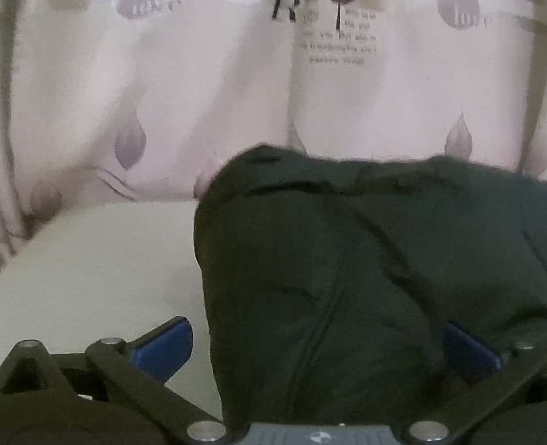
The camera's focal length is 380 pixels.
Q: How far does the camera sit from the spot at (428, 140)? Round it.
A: Around 56 centimeters
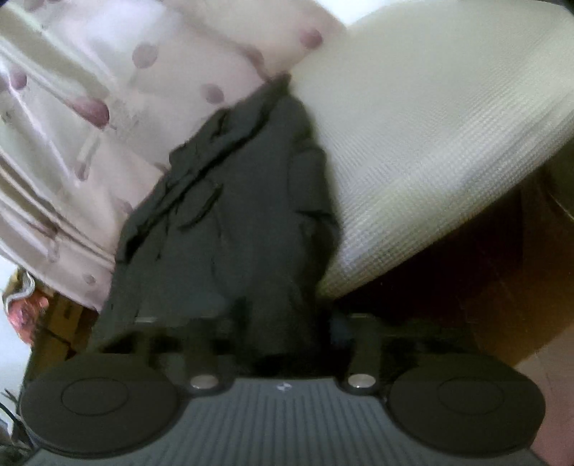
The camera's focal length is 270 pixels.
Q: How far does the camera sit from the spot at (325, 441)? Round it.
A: Around 4 centimeters
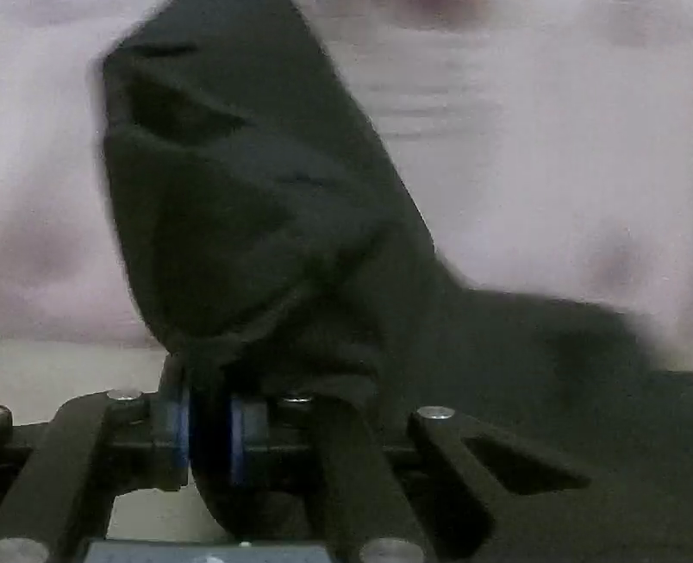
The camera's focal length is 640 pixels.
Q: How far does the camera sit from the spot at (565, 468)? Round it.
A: Around 9 centimeters
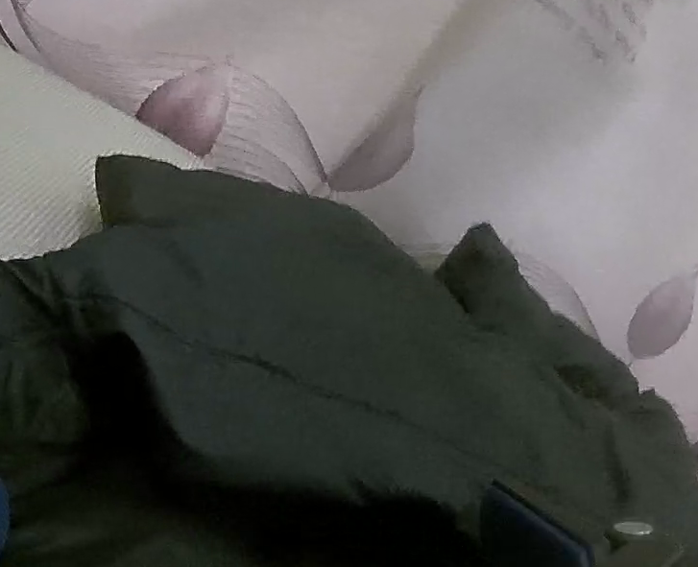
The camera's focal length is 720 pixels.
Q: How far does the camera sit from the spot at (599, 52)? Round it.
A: Around 44 centimeters
